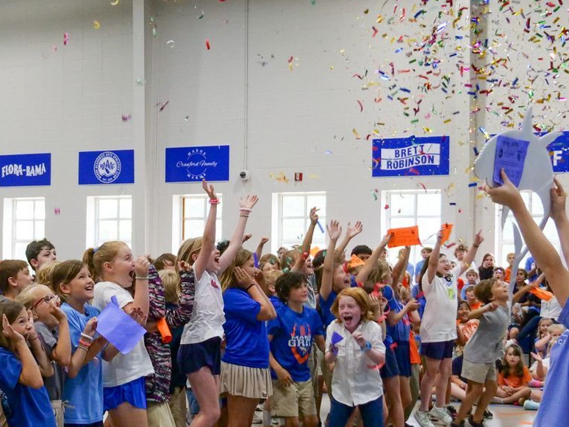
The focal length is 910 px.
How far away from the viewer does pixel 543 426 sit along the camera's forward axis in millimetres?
3180

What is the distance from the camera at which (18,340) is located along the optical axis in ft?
12.3

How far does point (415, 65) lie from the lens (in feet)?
47.9

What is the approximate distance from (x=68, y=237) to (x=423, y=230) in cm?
684

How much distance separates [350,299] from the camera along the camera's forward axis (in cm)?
603

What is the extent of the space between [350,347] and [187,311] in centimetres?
111

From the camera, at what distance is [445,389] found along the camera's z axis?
9083 mm

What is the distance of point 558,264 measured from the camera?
3.02m

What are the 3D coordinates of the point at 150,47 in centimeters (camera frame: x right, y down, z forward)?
(-250, -306, 1682)

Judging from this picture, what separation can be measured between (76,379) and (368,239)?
1116cm

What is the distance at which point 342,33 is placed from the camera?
15.5 m

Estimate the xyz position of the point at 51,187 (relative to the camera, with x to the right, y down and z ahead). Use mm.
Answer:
(-4543, -510, 17375)

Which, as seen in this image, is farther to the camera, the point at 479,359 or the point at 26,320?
the point at 479,359

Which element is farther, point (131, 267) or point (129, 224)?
point (129, 224)

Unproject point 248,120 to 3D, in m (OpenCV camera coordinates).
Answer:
(-0.66, -1.63, 16.18)

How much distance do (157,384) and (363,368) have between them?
148 centimetres

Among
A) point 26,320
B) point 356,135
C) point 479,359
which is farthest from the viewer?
point 356,135

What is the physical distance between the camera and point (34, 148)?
1764 centimetres

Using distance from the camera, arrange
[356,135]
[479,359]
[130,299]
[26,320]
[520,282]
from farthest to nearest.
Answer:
[356,135] > [520,282] > [479,359] > [130,299] > [26,320]

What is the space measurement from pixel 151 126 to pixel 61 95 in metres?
2.15

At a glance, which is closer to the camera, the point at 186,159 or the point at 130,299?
the point at 130,299

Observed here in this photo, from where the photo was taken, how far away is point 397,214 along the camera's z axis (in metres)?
15.1

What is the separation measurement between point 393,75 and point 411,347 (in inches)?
313
